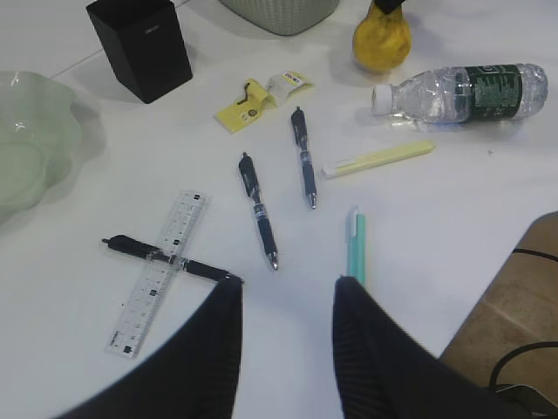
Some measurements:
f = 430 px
Prompt: Relative to the hand, does the mint pen @ 357,249 fall on the left or right?
1: right
2: left
Response: 1

Prompt: How far ahead of the fingertips is the mint pen @ 357,249, measured along the gripper's pointing direction?
1: 1.046 m
2: 0.249 m
3: 0.510 m
4: 0.121 m
Response: 2

